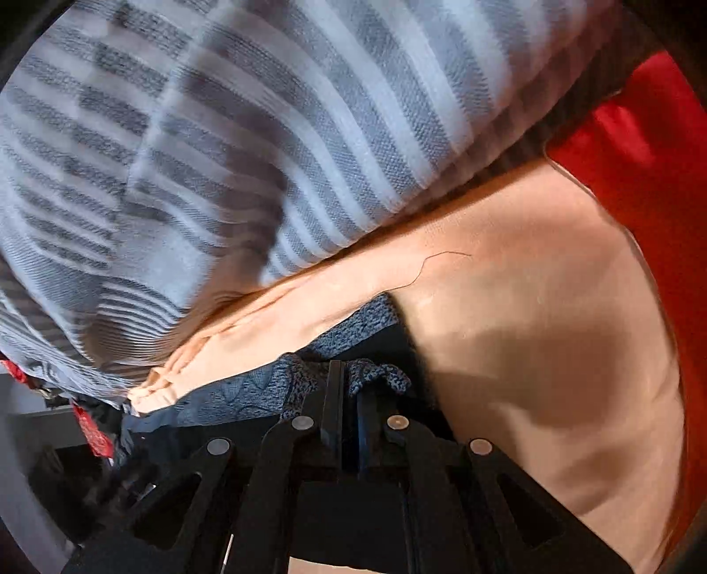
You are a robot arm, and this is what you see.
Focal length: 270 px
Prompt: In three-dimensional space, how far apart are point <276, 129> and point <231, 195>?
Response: 1.3 inches

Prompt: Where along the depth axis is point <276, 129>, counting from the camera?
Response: 3.0 inches

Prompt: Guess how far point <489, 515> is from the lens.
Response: 1.6 inches

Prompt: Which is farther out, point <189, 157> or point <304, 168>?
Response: point <304, 168>

